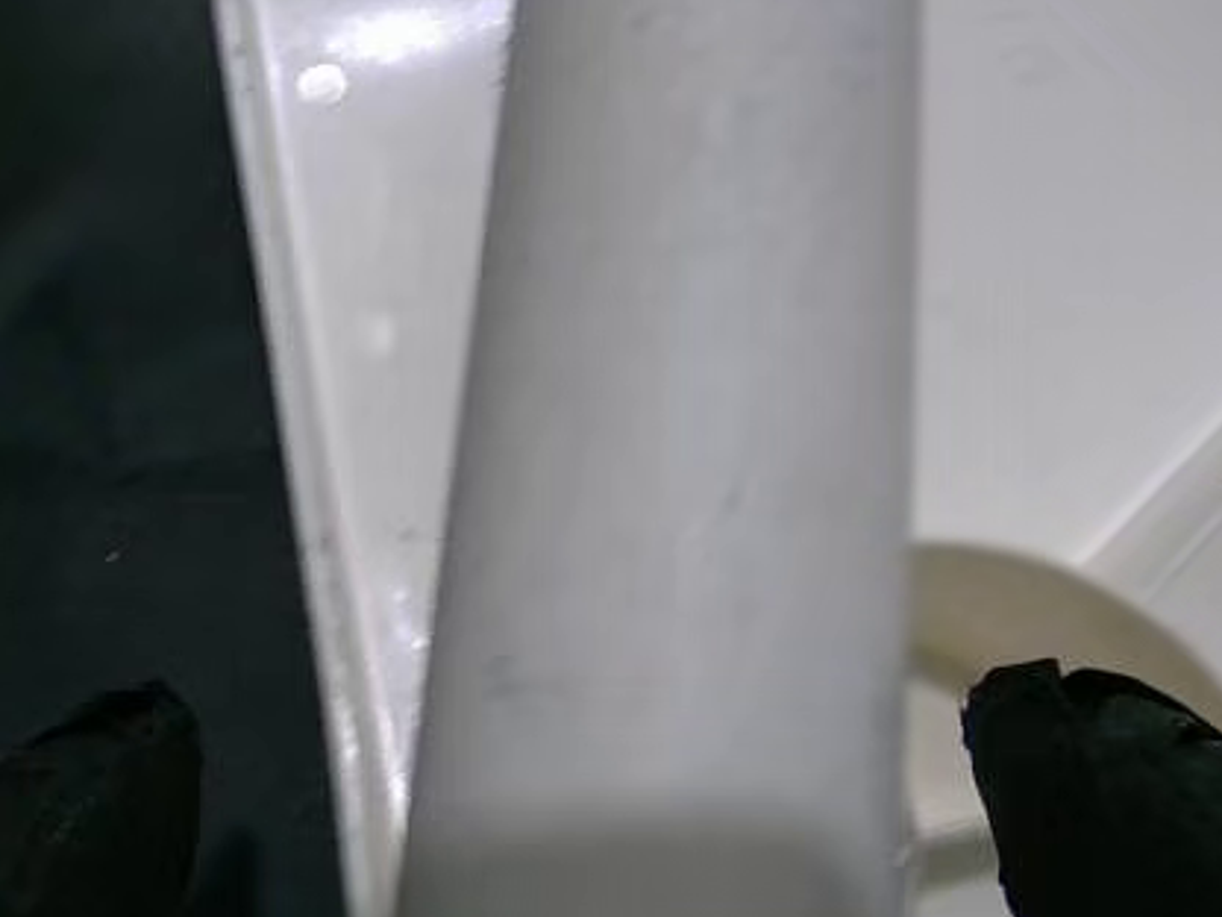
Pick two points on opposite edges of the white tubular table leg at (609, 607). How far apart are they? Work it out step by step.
Real size ≈ 4.2 cm
Opposite edges: (438, 599), (904, 623)
Size in the image = √((904 - 438)² + (623 - 599)²) = 467 px
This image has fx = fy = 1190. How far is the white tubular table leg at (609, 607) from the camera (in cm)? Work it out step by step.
Depth = focal length · real size / size in the image = 1190 · 4.2 / 467 = 10.7 cm
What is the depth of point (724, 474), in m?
0.102
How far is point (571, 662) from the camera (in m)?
0.096
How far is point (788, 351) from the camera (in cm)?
10.8
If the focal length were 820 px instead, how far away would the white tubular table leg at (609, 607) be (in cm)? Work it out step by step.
Depth = focal length · real size / size in the image = 820 · 4.2 / 467 = 7.4 cm
